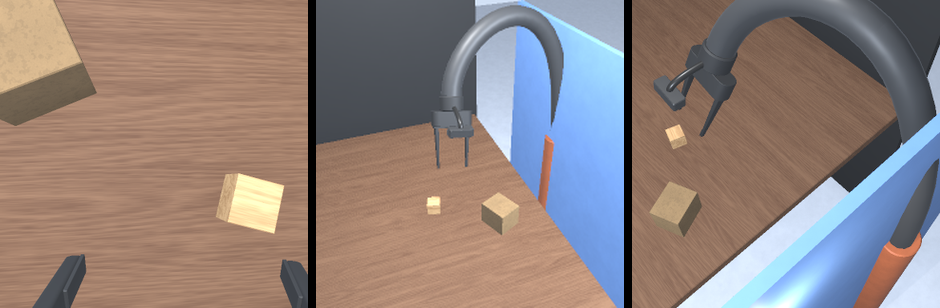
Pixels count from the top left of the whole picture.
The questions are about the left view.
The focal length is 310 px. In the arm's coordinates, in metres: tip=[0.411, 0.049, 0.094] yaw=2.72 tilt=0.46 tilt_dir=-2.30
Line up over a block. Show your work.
Block: pixel (250, 202)
Where the gripper would land: (159, 220)
Gap right in the image ≈ 0.065 m
Gap up in the image ≈ 0.018 m
Image right, in the arm's axes = (cos(yaw), sin(yaw)) = (cos(2.72), sin(2.72)) = (-0.912, 0.409)
Image up, in the arm's axes = (-sin(yaw), cos(yaw)) = (-0.409, -0.912)
Move = gap right * image right + gap up * image up = 0.065 * (-0.912, 0.409) + 0.018 * (-0.409, -0.912) = (-0.067, 0.010) m
Target = tip + move = (0.411, 0.049) + (-0.067, 0.010) = (0.344, 0.059) m
Distance to move = sqrt((-0.067)^2 + 0.010^2) = 0.068 m
Lined up before moving (within 0.02 m)? 0.068 >= 0.02, so no
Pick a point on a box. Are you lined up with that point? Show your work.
Box: pixel (6, 38)
Where the gripper would land: (159, 220)
Gap right in the image ≈ -0.099 m
Gap up in the image ≈ 0.116 m
Image right, in the arm's axes = (cos(yaw), sin(yaw)) = (cos(2.72), sin(2.72)) = (-0.912, 0.409)
Image up, in the arm's axes = (-sin(yaw), cos(yaw)) = (-0.409, -0.912)
Move = gap right * image right + gap up * image up = -0.099 * (-0.912, 0.409) + 0.116 * (-0.409, -0.912) = (0.043, -0.146) m
Target = tip + move = (0.411, 0.049) + (0.043, -0.146) = (0.454, -0.097) m
Distance to move = sqrt(0.043^2 + (-0.146)^2) = 0.152 m
Lined up (within 0.02 m)? 0.152 >= 0.02, so no
